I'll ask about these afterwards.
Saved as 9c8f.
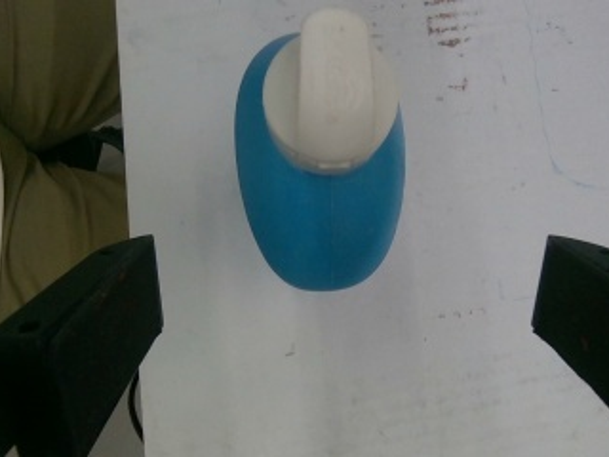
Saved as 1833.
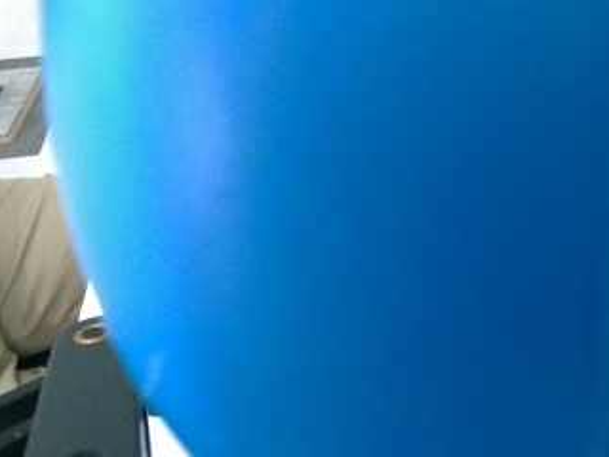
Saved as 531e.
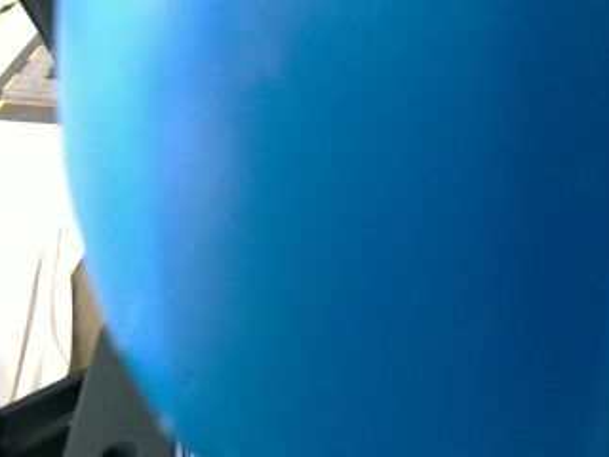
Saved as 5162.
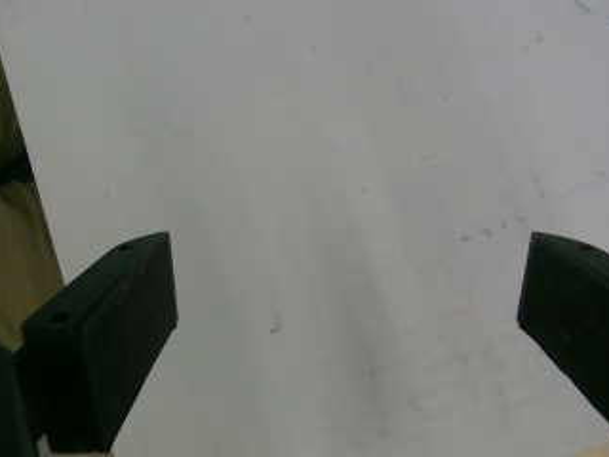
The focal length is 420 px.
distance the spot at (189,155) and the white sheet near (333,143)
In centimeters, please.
7.7 cm
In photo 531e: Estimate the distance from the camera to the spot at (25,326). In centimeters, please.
34.8 cm
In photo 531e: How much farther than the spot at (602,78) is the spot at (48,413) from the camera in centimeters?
2.0 cm
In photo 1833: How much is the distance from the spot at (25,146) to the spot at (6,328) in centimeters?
118.2 cm
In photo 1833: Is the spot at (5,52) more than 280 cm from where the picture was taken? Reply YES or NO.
NO
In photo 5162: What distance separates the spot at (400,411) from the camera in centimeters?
20.7 cm
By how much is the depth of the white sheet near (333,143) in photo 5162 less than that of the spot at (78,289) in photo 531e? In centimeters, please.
18.0 cm
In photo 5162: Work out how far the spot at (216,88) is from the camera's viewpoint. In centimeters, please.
22.3 cm
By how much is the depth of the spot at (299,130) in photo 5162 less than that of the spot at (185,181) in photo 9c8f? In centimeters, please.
6.8 cm
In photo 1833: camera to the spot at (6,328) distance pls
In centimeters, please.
36.9 cm
